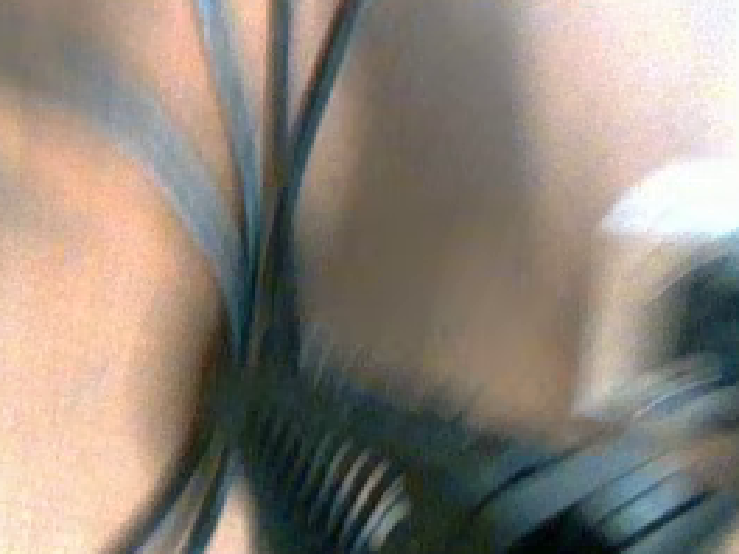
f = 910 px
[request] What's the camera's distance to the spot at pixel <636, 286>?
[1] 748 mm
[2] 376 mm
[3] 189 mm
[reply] [2]
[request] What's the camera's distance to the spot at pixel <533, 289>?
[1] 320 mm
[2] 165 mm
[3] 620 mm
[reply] [1]
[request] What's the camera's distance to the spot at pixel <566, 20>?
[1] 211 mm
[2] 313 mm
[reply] [2]
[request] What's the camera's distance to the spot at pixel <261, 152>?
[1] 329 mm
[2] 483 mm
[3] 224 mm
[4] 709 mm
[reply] [3]
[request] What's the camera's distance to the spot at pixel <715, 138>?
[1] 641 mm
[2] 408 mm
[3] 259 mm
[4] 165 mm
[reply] [2]
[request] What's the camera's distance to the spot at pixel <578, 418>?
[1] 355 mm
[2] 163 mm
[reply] [1]
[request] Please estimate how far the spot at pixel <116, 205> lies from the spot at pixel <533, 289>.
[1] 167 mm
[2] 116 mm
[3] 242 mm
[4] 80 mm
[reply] [1]
